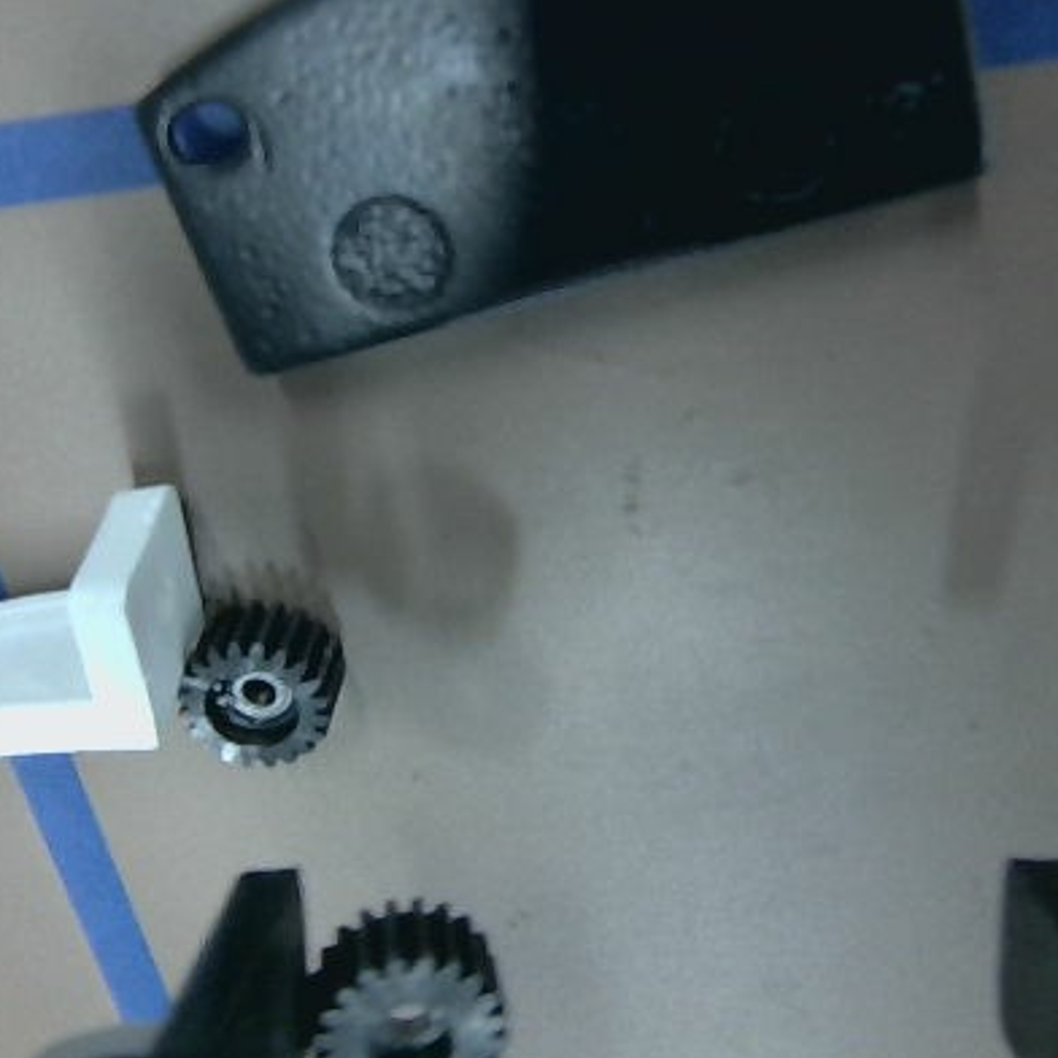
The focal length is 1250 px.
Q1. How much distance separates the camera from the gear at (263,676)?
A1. 17.3 cm

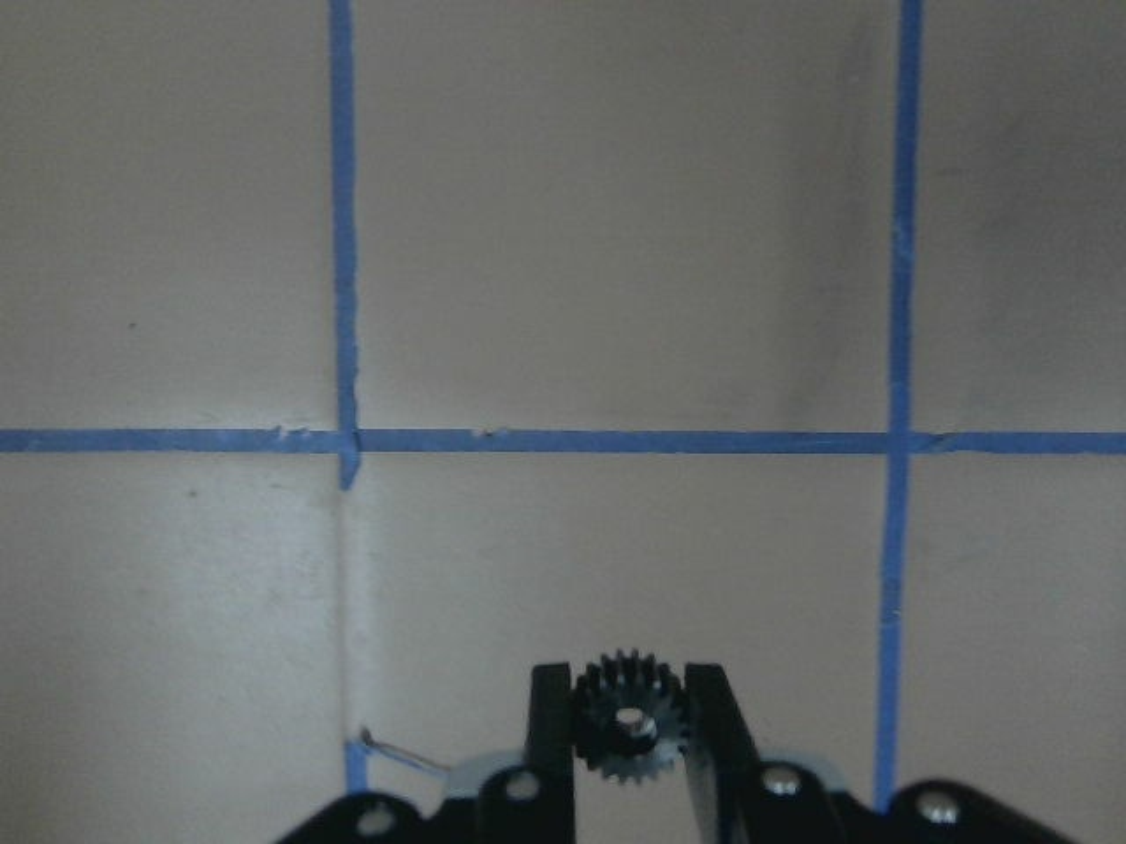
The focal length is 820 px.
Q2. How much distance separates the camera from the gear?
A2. 14.2 cm

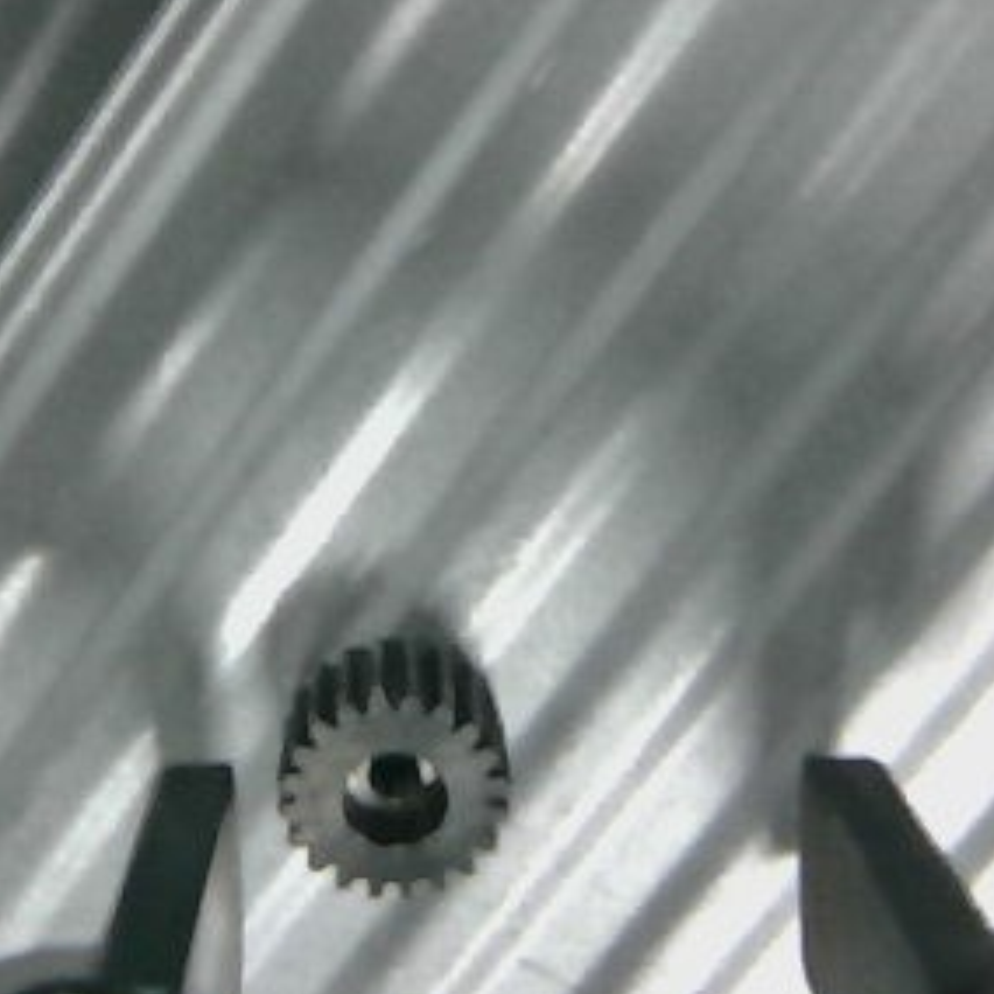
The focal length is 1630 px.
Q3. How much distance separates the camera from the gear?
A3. 15.1 cm

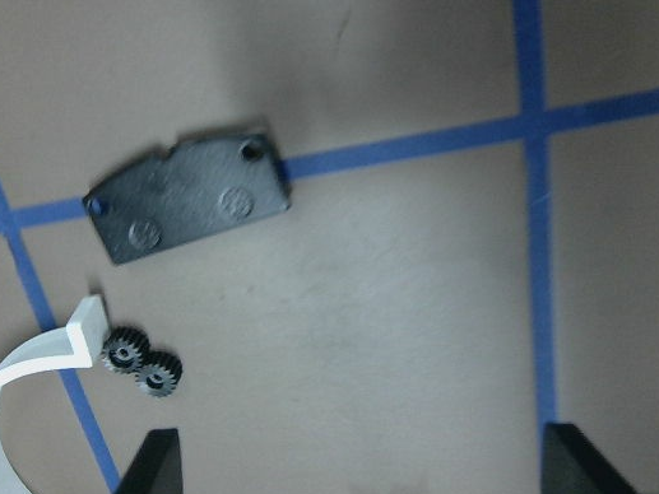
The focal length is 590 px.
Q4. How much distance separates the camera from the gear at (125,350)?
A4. 29.7 cm

